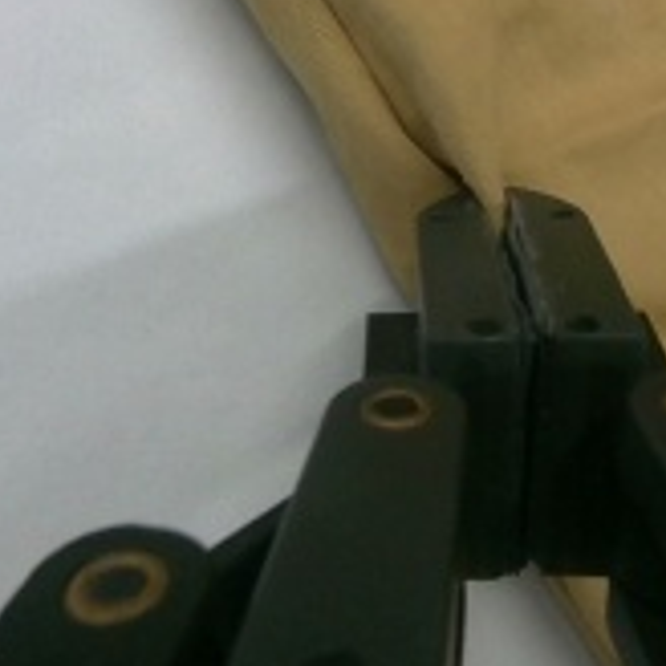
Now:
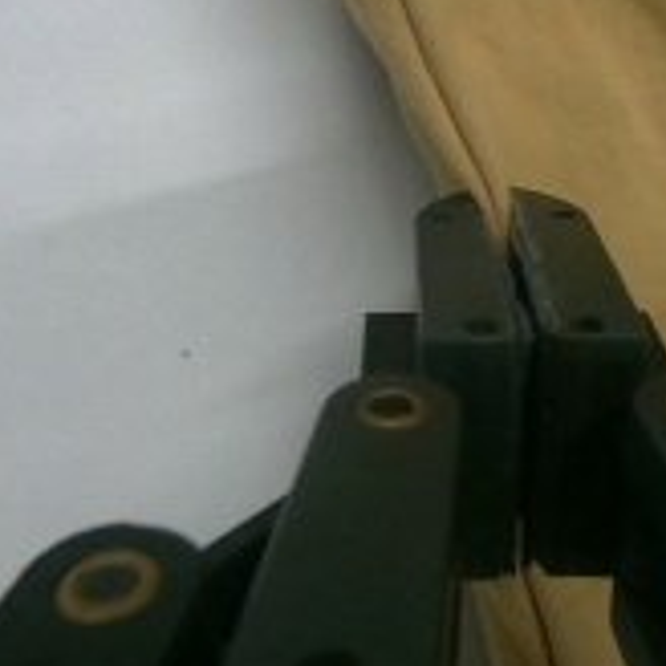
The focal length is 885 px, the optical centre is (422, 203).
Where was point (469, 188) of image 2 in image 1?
moved
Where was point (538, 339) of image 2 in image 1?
on the gripper
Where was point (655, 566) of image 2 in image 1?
on the gripper
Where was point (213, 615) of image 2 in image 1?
on the gripper
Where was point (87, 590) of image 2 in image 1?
on the gripper
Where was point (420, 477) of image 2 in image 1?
on the gripper
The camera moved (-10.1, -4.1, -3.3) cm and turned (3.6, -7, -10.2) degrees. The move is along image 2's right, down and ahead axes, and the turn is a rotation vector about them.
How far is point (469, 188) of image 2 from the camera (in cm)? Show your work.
In image 1: it moved, so can't triangulate
Depth ≈ 9.9 cm
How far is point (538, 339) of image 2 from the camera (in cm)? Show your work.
In image 1: it moves with the camera, so can't triangulate
Depth ≈ 7.8 cm
